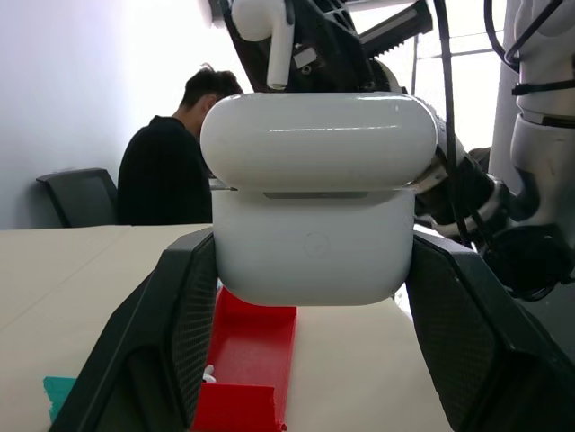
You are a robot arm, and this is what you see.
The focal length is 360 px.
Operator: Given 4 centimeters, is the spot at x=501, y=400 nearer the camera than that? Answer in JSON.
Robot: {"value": false}
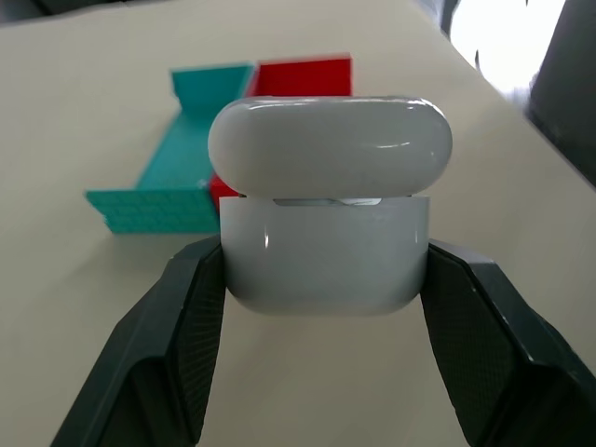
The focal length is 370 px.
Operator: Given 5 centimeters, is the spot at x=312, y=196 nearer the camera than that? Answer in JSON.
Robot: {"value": false}
